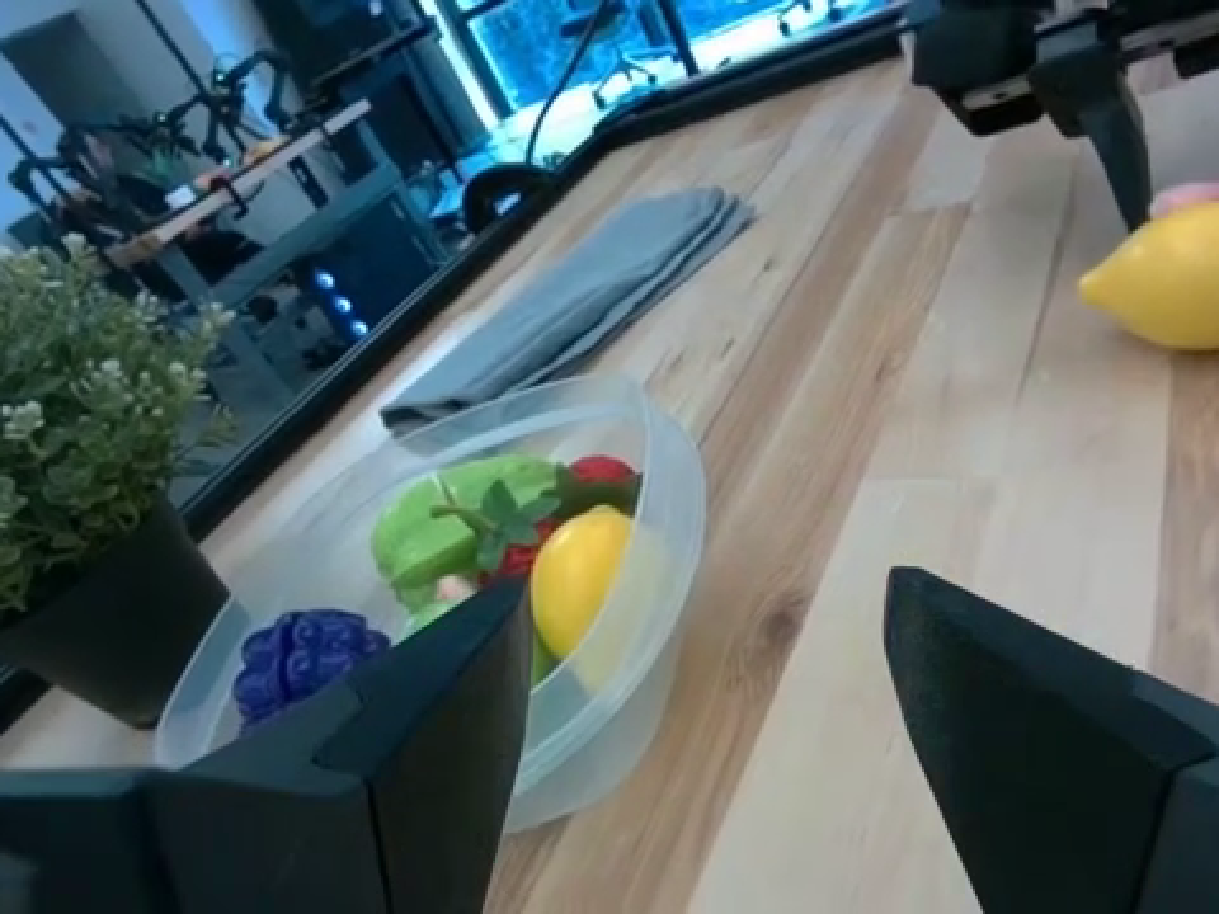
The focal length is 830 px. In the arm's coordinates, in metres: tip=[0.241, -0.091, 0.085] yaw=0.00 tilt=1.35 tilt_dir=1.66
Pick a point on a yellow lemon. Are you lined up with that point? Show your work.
Yellow lemon: at (1210, 275)
Spot straight below the gripper: below the image
Error right in the image ≈ 0.145 m
Error up in the image ≈ 0.150 m
Image right, in the arm's axes = (cos(yaw), sin(yaw)) = (cos(0.00), sin(0.00)) = (1.000, 0.000)
Image up, in the arm's axes = (-sin(yaw), cos(yaw)) = (0.000, 1.000)
Move = error right · image right + error up · image up = 0.145 · (1.000, 0.000) + 0.150 · (0.000, 1.000) = (0.145, 0.150) m
New position = tip + move = (0.241, -0.091) + (0.145, 0.150) = (0.386, 0.059) m
Distance to move = √(0.145² + 0.150²) = 0.209 m
Lined up (within 0.02 m)? 0.209 ≥ 0.02, so no
